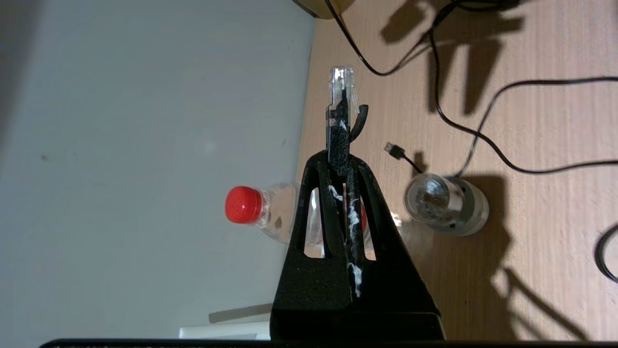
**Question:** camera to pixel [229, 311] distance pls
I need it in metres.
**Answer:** Roughly 0.489 m from the viewpoint.

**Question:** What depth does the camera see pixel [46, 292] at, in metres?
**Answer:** The depth is 0.341 m.

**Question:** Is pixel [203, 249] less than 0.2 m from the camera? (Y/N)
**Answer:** N

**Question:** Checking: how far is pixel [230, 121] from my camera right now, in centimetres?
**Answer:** 50.2 cm, roughly.

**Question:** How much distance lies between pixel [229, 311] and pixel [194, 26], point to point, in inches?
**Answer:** About 17.2 in, straight-line.

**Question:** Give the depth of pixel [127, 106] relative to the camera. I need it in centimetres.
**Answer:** The depth is 40.1 cm.

